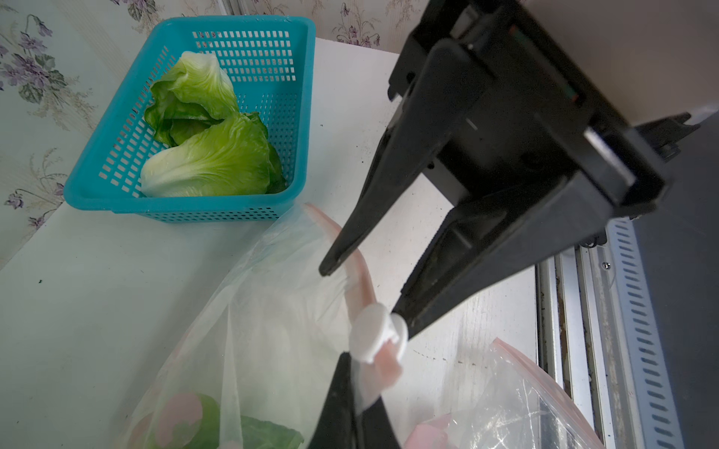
Relative to the gripper, how far over to the left or right is the bag at 525,414 in cm? -> right: 18.5 cm
Along the line the hand is pointing, how far ahead of the fingertips does the bag at 525,414 lie in cm? -> approximately 9.2 cm
Is the bag at 525,414 higher or lower than the gripper's aim point in the wrist camera, and by what distance in cm? -> down: 21.0 cm
